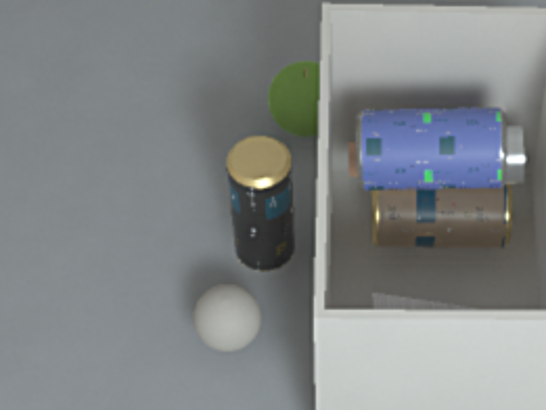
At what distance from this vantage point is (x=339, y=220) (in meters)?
1.408

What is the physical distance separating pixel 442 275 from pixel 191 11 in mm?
395

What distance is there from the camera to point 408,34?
1284 millimetres

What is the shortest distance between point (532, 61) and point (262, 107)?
29.7cm

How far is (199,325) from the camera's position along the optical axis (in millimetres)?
1306

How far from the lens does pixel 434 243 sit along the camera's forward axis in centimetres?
135.5

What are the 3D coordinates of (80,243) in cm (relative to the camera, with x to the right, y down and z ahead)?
(-16.9, 3.4, 140.7)

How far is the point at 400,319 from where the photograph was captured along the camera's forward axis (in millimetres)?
1092

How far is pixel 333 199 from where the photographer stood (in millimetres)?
1422

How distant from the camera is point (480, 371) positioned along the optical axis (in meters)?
1.149

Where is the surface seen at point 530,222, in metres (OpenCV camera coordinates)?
(0.234, 0.016, 1.399)

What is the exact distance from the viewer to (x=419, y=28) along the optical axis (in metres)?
1.277

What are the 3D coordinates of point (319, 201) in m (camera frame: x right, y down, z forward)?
(0.034, -0.002, 1.154)

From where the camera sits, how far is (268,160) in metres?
1.286
